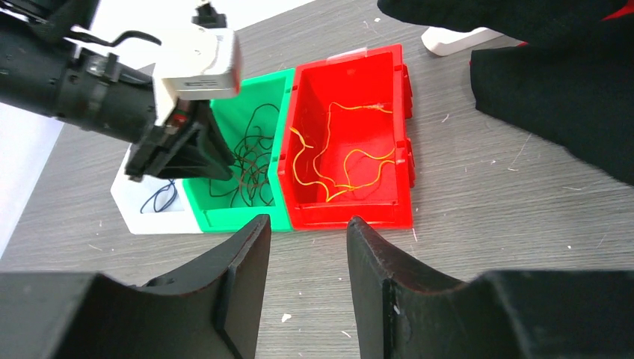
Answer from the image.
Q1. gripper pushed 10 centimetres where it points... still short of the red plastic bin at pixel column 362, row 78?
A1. yes

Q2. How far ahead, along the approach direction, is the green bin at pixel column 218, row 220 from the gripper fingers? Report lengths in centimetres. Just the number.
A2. 12.3

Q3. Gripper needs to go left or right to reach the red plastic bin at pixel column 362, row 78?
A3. right

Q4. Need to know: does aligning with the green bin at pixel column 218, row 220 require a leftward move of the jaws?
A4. yes

